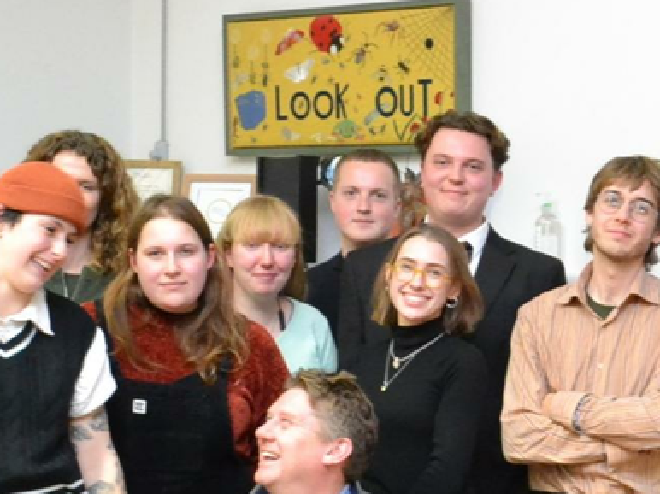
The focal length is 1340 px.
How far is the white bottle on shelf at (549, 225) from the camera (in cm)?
442.6
